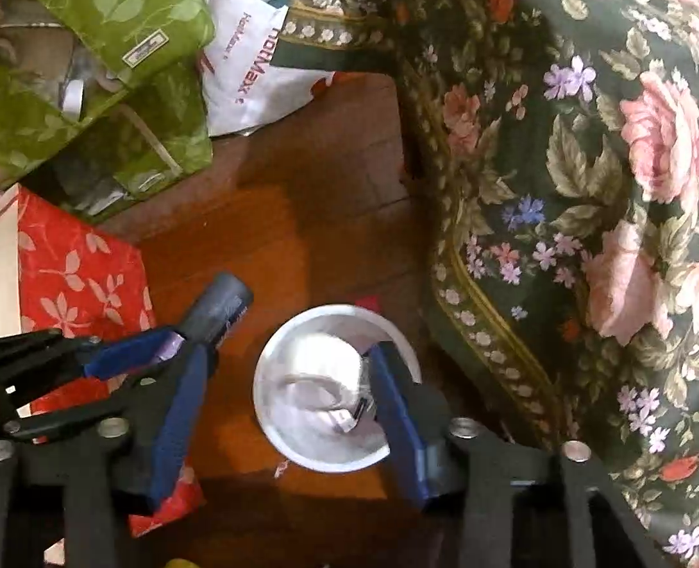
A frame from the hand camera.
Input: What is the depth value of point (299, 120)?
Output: The camera is 29.1 inches from point (299, 120).
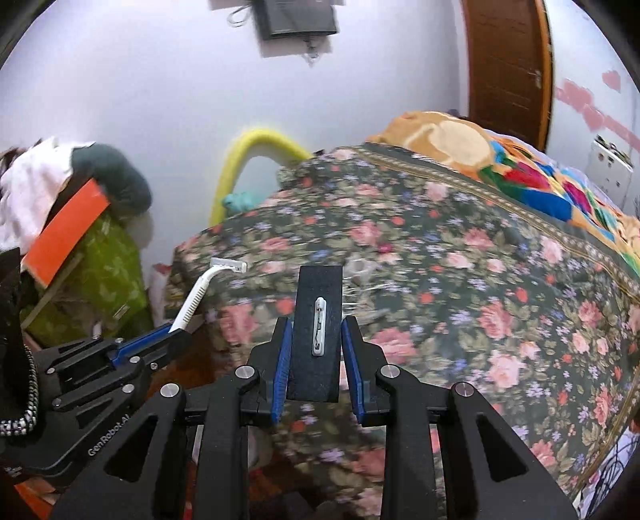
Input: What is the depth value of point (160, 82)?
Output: The camera is 24.6 inches from point (160, 82).
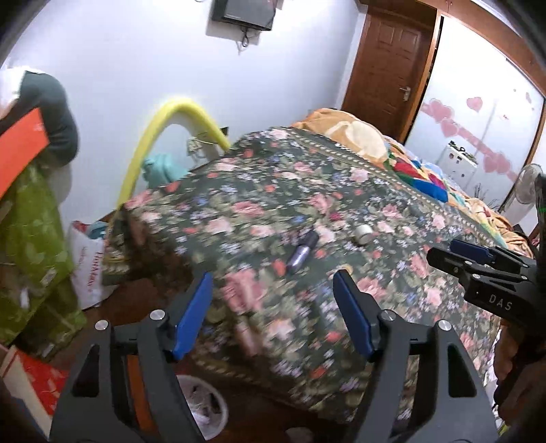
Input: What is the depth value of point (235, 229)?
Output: The camera is 12.8 inches from point (235, 229).
